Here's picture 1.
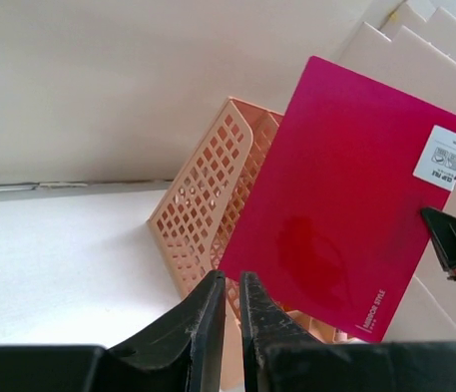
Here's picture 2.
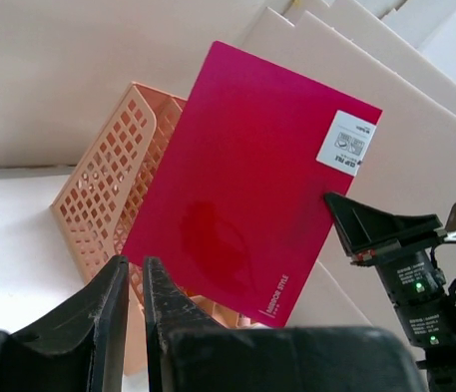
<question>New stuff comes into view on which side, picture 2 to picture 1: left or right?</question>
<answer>Left.</answer>
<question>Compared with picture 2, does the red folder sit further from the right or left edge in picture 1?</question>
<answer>Left.</answer>
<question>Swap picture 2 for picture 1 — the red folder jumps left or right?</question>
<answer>Right.</answer>
